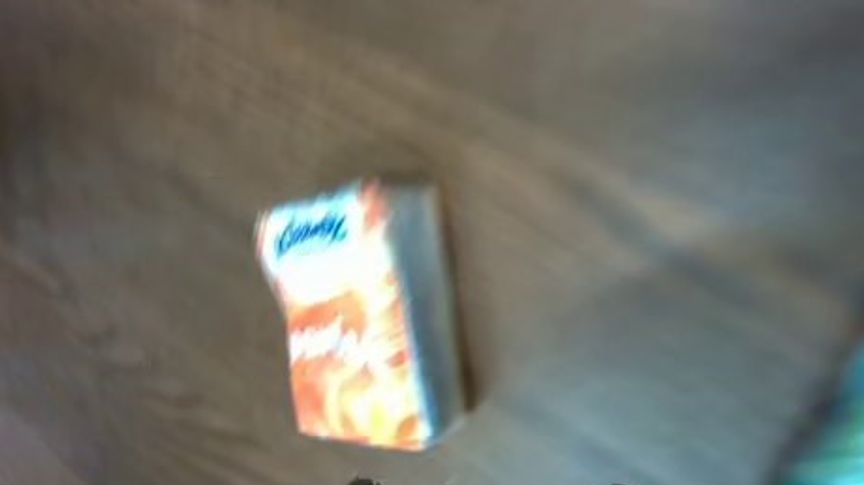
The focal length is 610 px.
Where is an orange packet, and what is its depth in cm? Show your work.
Pixel: (352, 258)
Edge pixels: (342, 189), (378, 445)
Size in pixels = sqrt((378 - 342)^2 + (445 - 189)^2) = 259 px
Actual size ≈ 7.4 cm
Distance = focal length * actual size / size in pixels = 610 * 7.4 / 259 = 17.4 cm
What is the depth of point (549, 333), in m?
0.17
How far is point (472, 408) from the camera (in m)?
0.19
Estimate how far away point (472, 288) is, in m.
0.18
